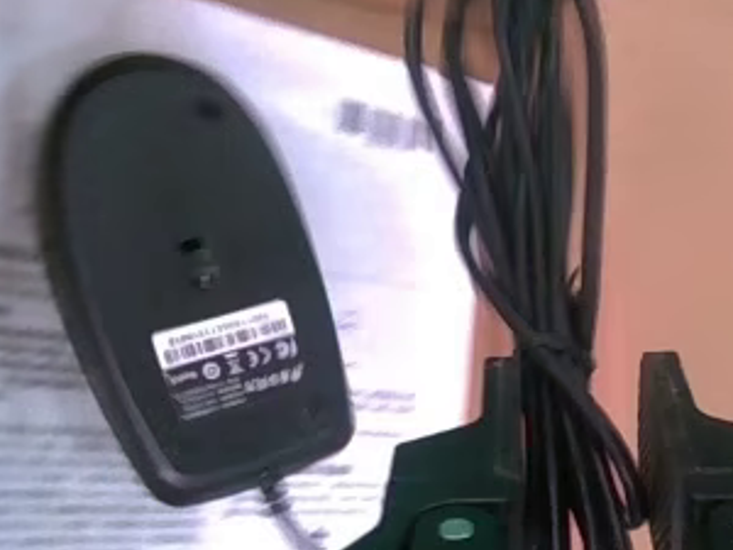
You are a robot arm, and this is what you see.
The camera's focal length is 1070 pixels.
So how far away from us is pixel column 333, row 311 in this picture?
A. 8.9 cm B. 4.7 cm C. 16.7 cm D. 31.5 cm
D
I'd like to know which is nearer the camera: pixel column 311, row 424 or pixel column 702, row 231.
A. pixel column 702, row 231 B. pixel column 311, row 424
B
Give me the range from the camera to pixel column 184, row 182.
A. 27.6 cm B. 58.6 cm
A
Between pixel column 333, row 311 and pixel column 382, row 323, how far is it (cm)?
1.7 cm
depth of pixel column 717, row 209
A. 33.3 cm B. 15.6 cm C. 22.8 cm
A
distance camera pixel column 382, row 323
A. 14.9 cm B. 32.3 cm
B
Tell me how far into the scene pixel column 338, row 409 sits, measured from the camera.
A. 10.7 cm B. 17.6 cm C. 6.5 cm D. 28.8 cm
D
